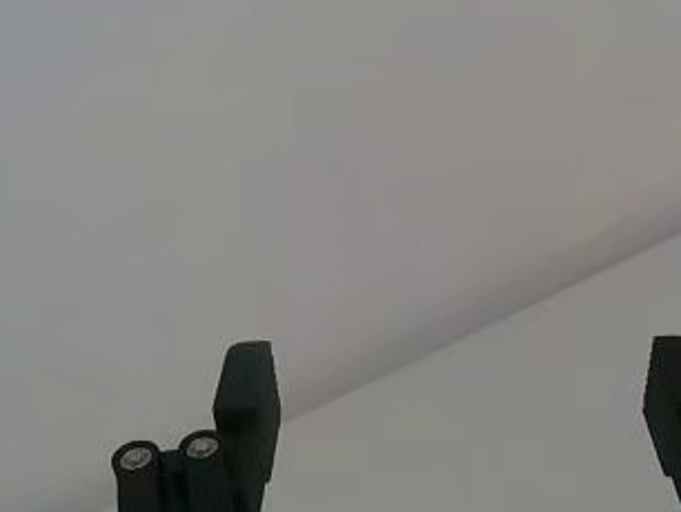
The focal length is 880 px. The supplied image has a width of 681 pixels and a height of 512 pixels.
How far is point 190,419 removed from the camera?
0.39m

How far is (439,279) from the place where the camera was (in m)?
0.40

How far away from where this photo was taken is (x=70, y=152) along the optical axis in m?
0.32

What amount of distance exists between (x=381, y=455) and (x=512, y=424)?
0.05 m

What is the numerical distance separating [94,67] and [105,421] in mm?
144

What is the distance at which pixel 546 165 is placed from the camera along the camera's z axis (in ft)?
1.33

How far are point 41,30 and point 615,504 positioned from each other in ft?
0.80

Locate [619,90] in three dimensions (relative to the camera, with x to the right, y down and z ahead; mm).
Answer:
(134, -79, 408)

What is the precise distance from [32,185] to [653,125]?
0.930 ft

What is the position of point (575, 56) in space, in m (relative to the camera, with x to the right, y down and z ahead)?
(0.108, -0.091, 0.393)

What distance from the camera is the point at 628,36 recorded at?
0.40 metres

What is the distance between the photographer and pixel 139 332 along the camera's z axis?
0.36 metres

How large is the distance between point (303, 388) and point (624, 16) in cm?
22.6

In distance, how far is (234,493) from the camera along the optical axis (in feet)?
0.43

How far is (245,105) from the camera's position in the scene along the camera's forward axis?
1.122 ft

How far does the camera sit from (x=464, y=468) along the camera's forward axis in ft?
0.95

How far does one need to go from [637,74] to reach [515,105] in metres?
0.07

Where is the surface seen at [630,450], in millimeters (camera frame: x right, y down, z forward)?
(96, 64, 280)
